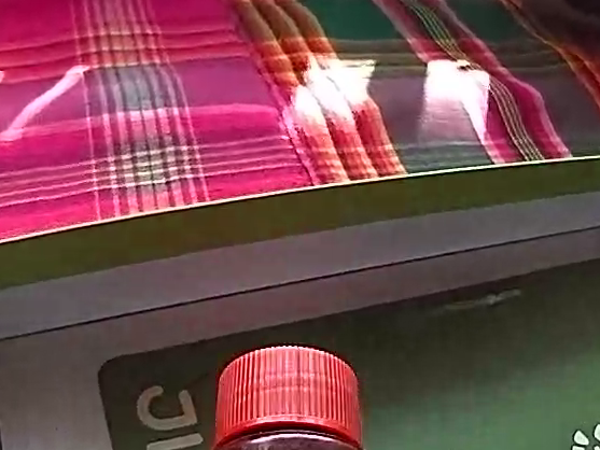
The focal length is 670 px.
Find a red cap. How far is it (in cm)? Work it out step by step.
Pixel: (287, 384)
Edges: (216, 395), (357, 394)
Apparent size = sqrt((357 - 216)^2 + (395 - 394)^2) = 141 px
Real size: about 2.5 cm
Distance from the camera = focal length * real size / apparent size = 670 * 2.5 / 141 = 11.9 cm
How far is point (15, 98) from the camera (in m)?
0.202
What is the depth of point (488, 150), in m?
0.224
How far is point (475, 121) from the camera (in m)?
0.229
